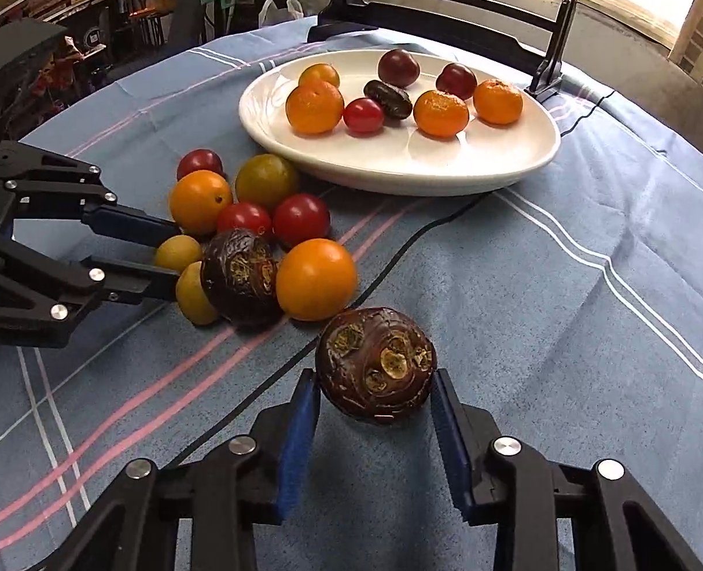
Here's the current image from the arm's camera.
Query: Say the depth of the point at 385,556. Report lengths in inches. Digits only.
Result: 4.1
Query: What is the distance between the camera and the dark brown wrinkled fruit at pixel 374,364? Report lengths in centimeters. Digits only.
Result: 11.3
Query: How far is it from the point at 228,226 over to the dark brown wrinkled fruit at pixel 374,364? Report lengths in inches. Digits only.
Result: 4.3
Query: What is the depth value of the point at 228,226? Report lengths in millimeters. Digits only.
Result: 175
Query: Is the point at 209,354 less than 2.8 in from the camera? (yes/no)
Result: No.
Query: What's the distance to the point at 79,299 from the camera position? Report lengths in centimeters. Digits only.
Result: 11.7
